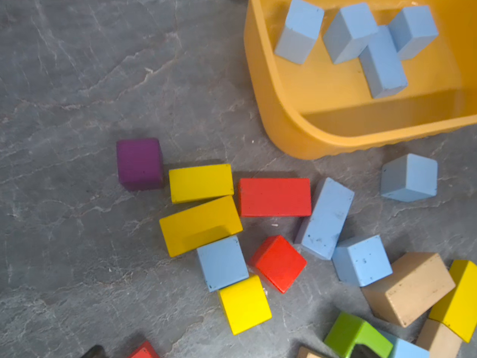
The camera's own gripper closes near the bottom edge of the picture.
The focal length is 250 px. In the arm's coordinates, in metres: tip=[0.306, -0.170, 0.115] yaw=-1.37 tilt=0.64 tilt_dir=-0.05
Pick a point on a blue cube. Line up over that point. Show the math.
Blue cube: pixel (222, 262)
Spot straight below the gripper: (203, 294)
Gap right in the image ≈ 0.011 m
Gap up in the image ≈ 0.024 m
Image right, in the arm's axes = (cos(yaw), sin(yaw)) = (cos(-1.37), sin(-1.37)) = (0.199, -0.980)
Image up, in the arm's axes = (-sin(yaw), cos(yaw)) = (0.980, 0.199)
Move = gap right * image right + gap up * image up = 0.011 * (0.199, -0.980) + 0.024 * (0.980, 0.199) = (0.026, -0.006) m
New position = tip + move = (0.306, -0.170) + (0.026, -0.006) = (0.332, -0.176) m
Length of the move = sqrt(0.026^2 + (-0.006)^2) = 0.027 m
Lined up before moving (within 0.02 m)? 0.027 >= 0.02, so no
